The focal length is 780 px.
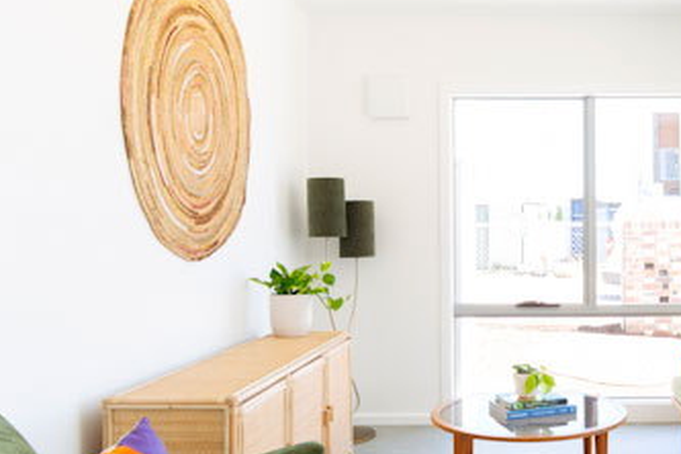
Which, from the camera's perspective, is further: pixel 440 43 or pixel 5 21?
pixel 440 43

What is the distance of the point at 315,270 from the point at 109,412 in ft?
8.45

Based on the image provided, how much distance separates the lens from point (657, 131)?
16.5 ft

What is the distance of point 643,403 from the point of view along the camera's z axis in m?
4.83

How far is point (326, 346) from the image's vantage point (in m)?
3.79

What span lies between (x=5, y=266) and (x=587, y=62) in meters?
3.87

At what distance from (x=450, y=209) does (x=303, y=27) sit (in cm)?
148

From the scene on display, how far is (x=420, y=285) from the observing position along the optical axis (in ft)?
16.7

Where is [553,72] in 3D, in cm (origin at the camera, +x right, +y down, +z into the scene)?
(141, -100, 506)

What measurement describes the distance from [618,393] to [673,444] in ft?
2.49

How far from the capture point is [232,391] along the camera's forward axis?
268cm

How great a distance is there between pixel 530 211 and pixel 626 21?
137 centimetres

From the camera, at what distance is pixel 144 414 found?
2.66 m

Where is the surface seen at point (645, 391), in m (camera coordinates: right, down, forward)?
(2.05, 1.11, 4.93)

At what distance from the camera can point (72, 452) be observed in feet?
8.48

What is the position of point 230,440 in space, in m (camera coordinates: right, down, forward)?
(-0.34, 0.70, 2.57)

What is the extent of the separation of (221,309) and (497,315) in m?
2.10

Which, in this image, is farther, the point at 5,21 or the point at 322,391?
the point at 322,391

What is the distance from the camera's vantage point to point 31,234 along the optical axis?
97.7 inches

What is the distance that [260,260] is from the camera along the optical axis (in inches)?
172

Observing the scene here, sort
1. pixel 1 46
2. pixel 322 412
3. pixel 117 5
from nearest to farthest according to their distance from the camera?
pixel 1 46, pixel 117 5, pixel 322 412

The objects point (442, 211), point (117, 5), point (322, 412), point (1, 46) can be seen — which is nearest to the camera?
point (1, 46)

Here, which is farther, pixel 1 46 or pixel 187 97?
pixel 187 97
